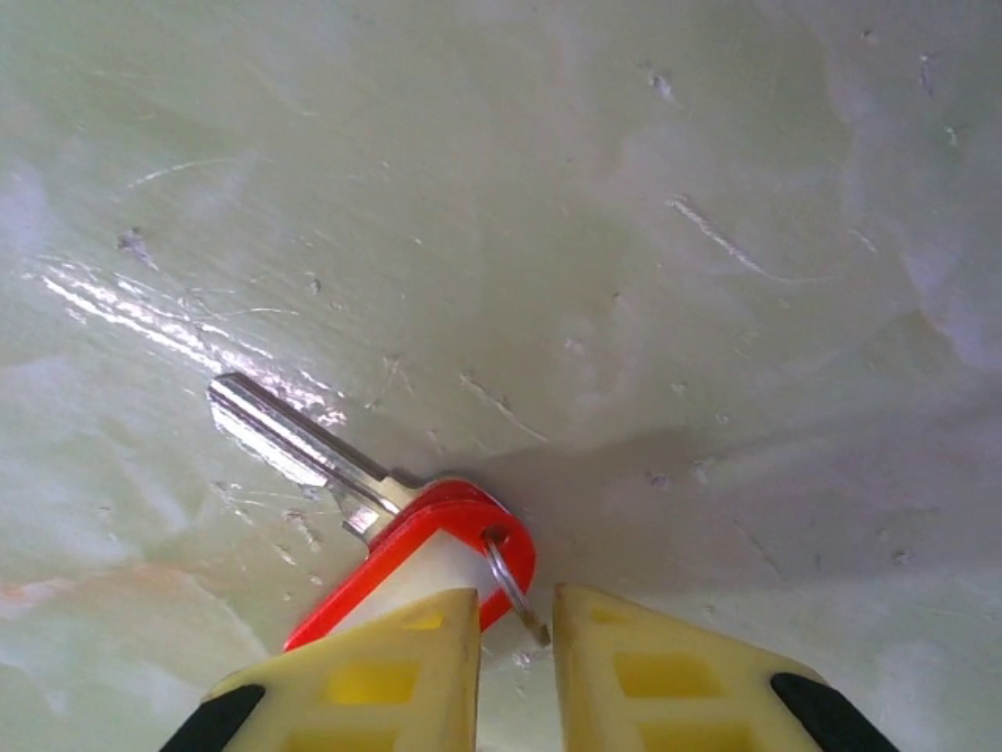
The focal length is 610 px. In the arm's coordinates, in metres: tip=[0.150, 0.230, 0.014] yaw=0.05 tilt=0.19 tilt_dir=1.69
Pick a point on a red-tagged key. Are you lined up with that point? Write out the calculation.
Red-tagged key: pixel (392, 516)
Where the gripper would land: (516, 609)
Offset right in the picture ≈ -0.019 m
Offset up in the picture ≈ 0.015 m
Picture right, in the arm's axes = (cos(yaw), sin(yaw)) = (cos(0.05), sin(0.05)) = (0.999, 0.050)
Picture up, in the arm's axes = (-sin(yaw), cos(yaw)) = (-0.050, 0.999)
Move = offset right × picture right + offset up × picture up = -0.019 × (0.999, 0.050) + 0.015 × (-0.050, 0.999) = (-0.020, 0.014) m
New position = tip + move = (0.150, 0.230) + (-0.020, 0.014) = (0.130, 0.244) m
Length of the move = √((-0.020)² + 0.014²) = 0.024 m
Lined up (within 0.02 m)? 0.024 ≥ 0.02, so no
